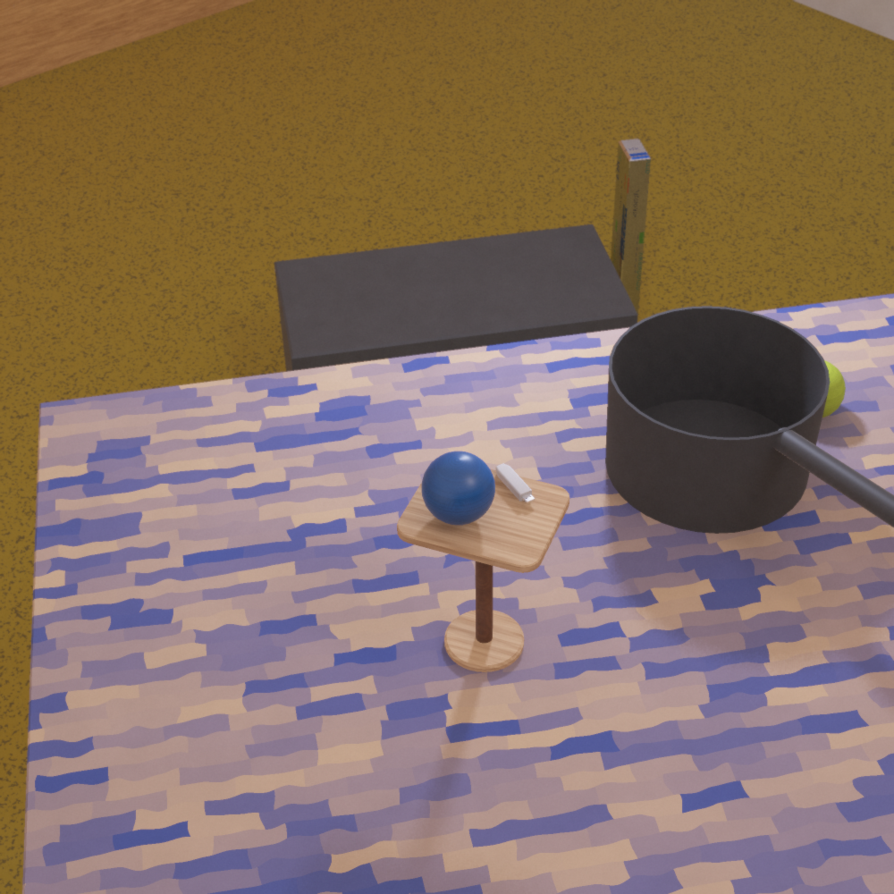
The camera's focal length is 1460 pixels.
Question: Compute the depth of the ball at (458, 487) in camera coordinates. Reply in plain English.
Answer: The picture puts the ball at (458, 487) at a depth of 1.09m.

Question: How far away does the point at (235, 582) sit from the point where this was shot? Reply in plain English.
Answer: The point at (235, 582) is at a depth of 1.30m.

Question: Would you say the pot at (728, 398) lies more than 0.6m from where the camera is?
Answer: Yes

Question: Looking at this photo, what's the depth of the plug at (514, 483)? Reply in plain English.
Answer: The camera's distance to the plug at (514, 483) comes out to 1.15m.

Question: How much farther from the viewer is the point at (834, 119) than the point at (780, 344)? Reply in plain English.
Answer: The front-to-back separation from the point at (780, 344) back to the point at (834, 119) is 2.46m.

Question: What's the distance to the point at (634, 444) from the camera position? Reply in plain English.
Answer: Looking through the camera, the point at (634, 444) is about 1.32m away.

